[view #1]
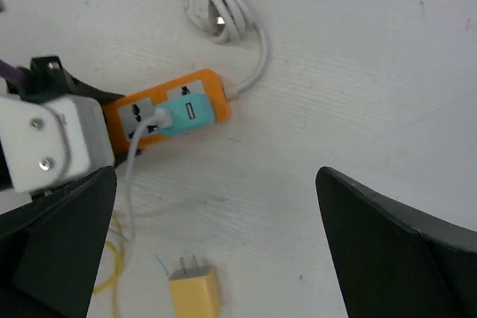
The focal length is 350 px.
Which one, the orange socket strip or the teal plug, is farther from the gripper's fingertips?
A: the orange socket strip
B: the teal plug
A
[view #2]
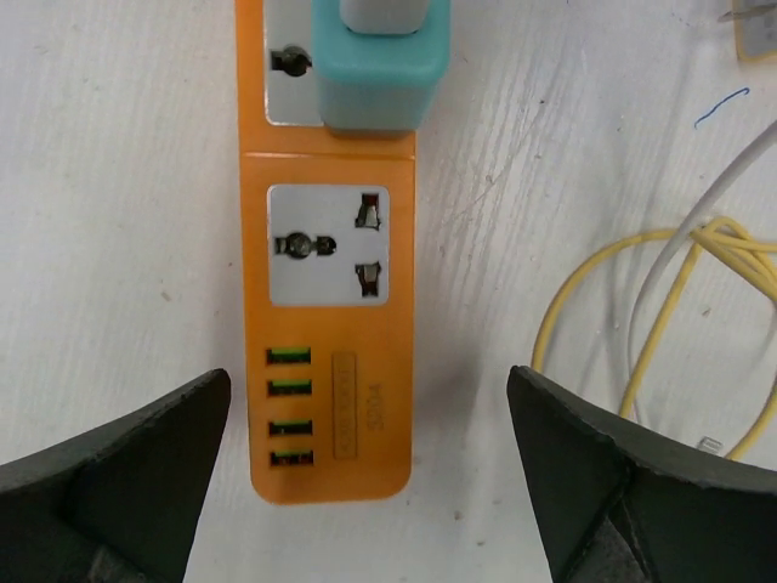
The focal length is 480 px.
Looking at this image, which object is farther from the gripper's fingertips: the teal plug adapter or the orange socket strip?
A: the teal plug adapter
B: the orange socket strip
A
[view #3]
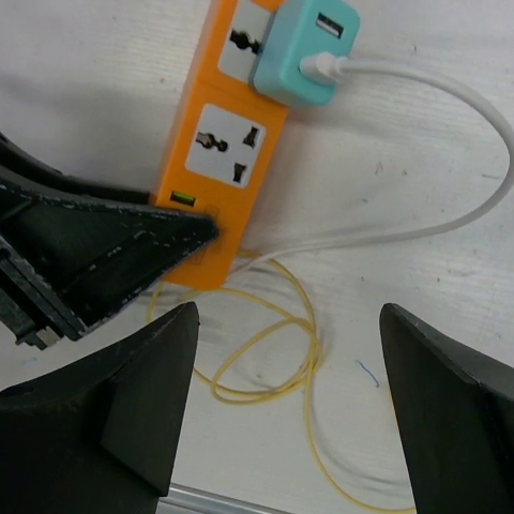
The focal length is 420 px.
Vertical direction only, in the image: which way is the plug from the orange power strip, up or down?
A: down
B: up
B
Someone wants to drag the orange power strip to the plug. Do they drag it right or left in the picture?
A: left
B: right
B
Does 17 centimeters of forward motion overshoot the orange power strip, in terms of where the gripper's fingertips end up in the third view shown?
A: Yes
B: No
A
